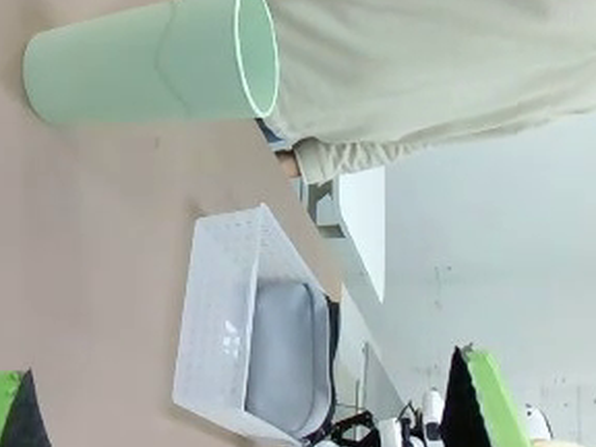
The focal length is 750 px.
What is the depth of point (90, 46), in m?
0.476
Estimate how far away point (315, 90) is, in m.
0.960
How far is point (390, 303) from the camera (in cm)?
368.9
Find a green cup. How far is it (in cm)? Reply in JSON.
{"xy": [147, 67], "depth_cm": 45.6}
